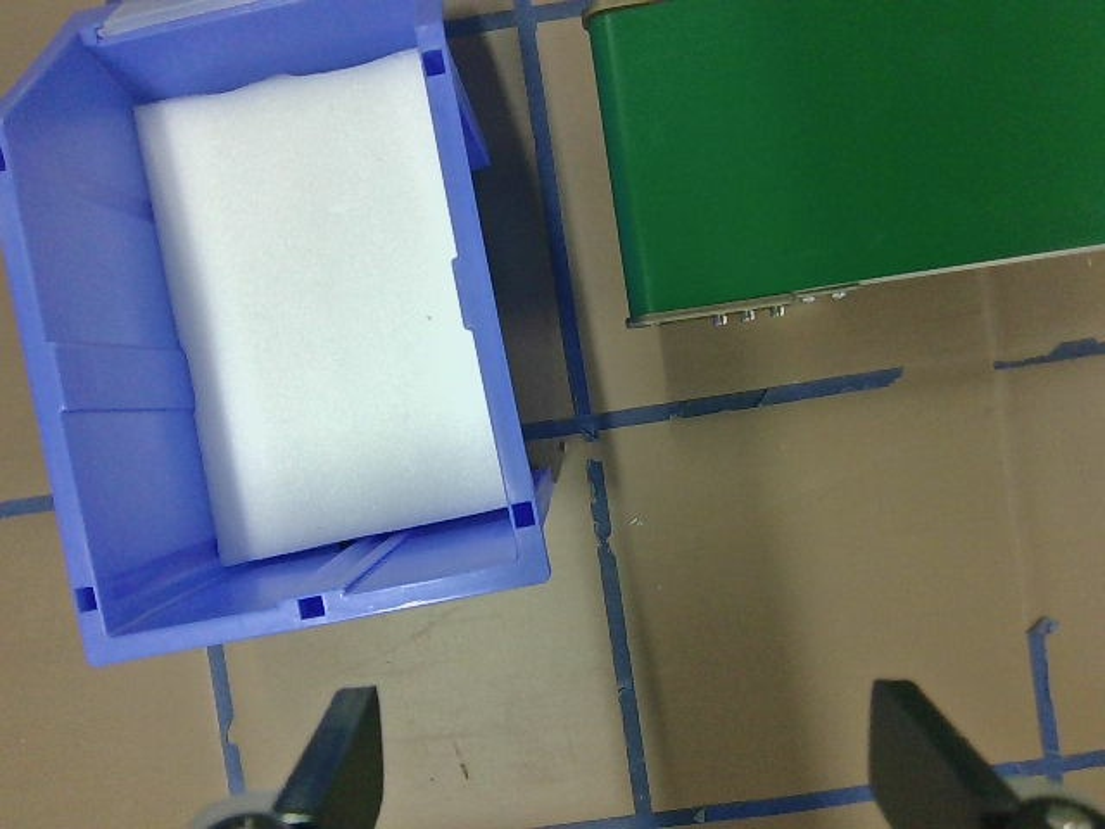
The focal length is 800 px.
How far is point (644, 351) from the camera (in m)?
0.464
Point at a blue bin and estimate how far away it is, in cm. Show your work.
Location: (156, 591)
Endpoints: (24, 350), (486, 266)
Apparent size = √((486 − 24)² + (350 − 266)²) = 470 px
Physical size ≈ 20.1 cm
Distance from the camera = focal length × physical size ÷ apparent size = 800 × 20.1 ÷ 470 = 34.2 cm
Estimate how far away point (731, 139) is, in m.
0.391
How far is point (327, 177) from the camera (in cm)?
43.1
